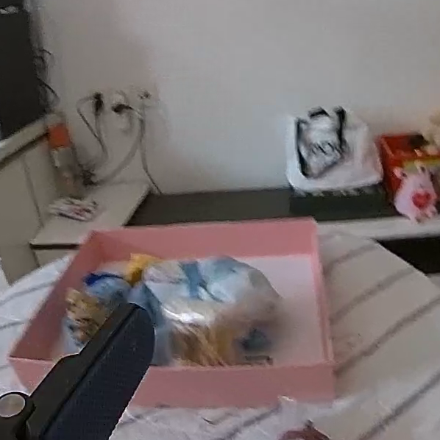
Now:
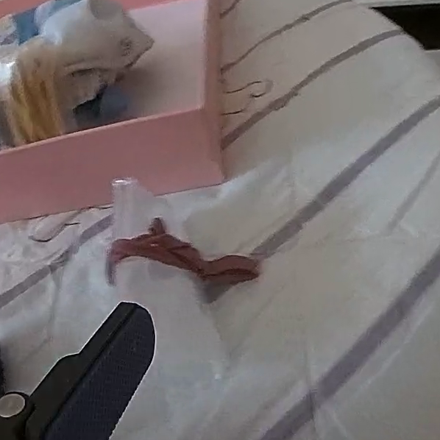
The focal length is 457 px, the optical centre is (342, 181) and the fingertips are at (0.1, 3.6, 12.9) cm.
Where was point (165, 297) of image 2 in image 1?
out of view
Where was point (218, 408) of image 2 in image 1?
out of view
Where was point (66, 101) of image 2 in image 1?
[235, 341]
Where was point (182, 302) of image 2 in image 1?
out of view
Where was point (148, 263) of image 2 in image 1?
out of view
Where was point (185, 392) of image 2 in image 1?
out of view
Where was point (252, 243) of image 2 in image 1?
[355, 436]
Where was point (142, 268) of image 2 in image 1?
out of view
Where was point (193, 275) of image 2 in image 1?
out of view
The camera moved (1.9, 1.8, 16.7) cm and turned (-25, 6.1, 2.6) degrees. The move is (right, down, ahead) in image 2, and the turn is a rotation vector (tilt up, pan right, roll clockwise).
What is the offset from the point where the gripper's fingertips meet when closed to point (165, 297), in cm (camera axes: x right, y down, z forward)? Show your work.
In image 1: out of view, so can't triangulate
Estimated depth ≈ 15.8 cm
Right of the camera ≈ -6.6 cm
Down from the camera ≈ 4.3 cm
From the fingertips = (right, down, depth) − fingertips = (-6.6, 4.3, 15.8) − (0.1, 3.6, 12.9) = (-6.7, 0.7, 2.9) cm
Between the fingers? no
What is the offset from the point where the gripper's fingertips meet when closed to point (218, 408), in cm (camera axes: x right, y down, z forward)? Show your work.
In image 1: out of view, so can't triangulate
Estimated depth ≈ 14.7 cm
Right of the camera ≈ -4.5 cm
Down from the camera ≈ 8.3 cm
From the fingertips = (right, down, depth) − fingertips = (-4.5, 8.3, 14.7) − (0.1, 3.6, 12.9) = (-4.6, 4.7, 1.8) cm
Between the fingers? no
